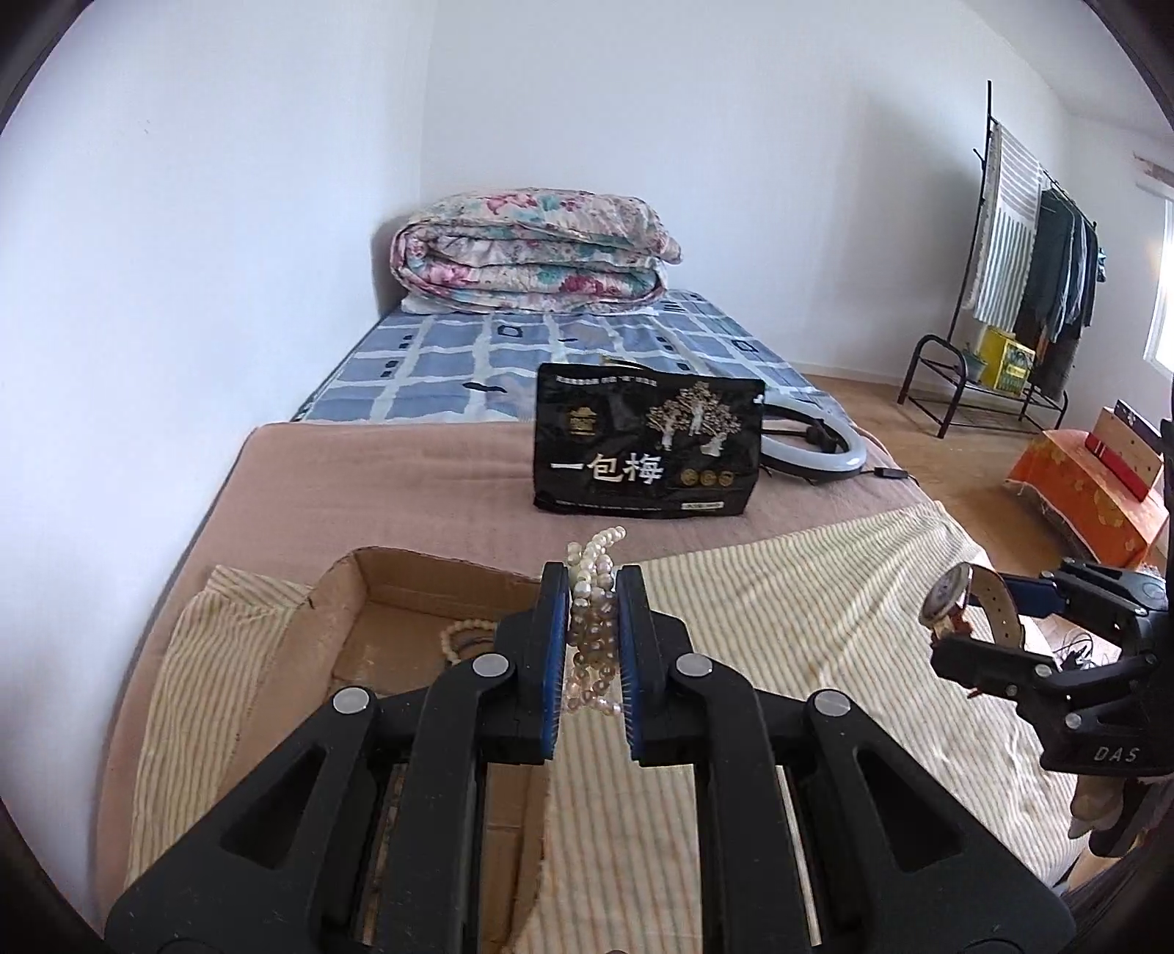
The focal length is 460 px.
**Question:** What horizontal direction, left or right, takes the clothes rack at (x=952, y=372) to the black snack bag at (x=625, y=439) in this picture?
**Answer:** left

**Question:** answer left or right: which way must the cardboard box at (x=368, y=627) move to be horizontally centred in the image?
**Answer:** right

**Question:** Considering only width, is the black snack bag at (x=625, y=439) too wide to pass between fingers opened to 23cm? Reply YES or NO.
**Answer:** NO

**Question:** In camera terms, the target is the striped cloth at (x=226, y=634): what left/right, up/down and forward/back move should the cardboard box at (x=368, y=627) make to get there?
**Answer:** 13.2cm to the left; 1.5cm down; 3.9cm back

